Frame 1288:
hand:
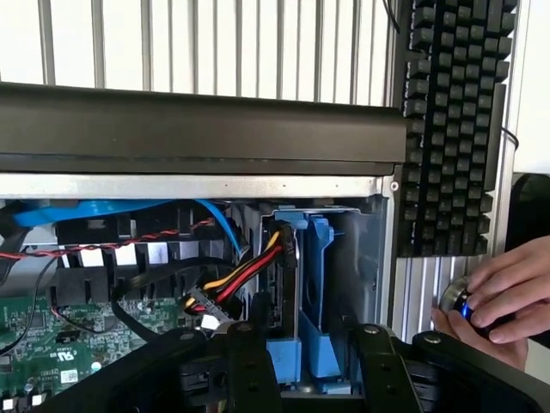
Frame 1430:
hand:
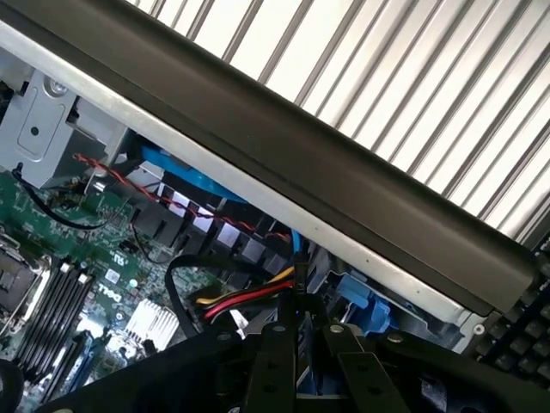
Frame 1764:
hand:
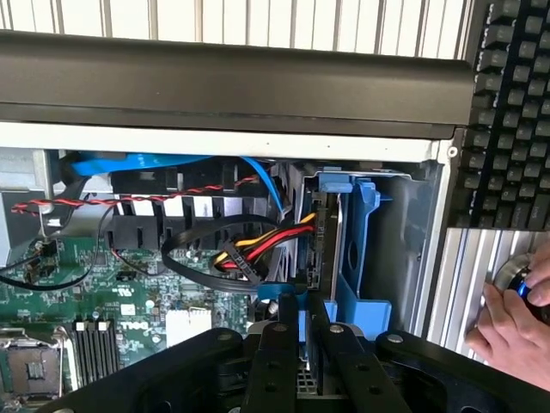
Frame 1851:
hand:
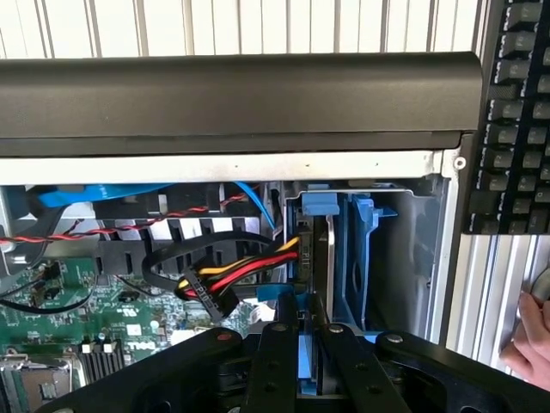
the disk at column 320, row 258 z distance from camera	0.168 m
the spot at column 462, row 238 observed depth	0.328 m
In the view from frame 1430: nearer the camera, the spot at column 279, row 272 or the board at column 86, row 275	the spot at column 279, row 272
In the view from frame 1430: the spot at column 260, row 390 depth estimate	0.072 m
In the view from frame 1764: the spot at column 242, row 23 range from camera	0.300 m
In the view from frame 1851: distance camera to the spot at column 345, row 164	0.136 m
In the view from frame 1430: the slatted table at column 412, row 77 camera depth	0.304 m
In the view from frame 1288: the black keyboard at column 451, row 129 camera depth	0.343 m
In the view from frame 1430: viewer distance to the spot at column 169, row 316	0.337 m
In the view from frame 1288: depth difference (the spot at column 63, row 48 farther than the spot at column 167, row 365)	0.196 m
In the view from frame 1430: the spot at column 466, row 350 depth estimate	0.161 m
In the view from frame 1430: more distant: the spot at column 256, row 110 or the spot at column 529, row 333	the spot at column 529, row 333
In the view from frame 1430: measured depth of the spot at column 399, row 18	0.297 m
